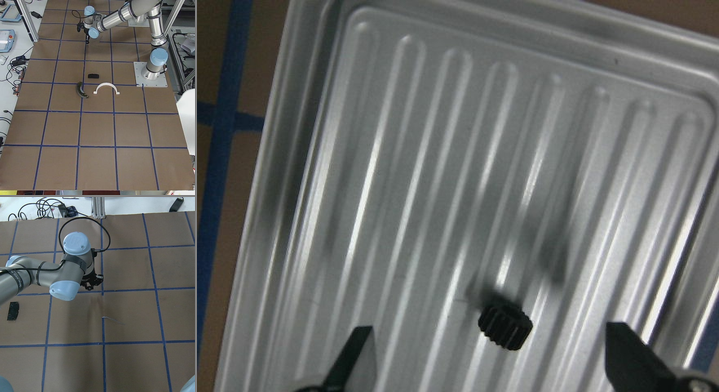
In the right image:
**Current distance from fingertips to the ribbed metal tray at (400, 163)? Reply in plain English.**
I'd put it at 3.2 inches.

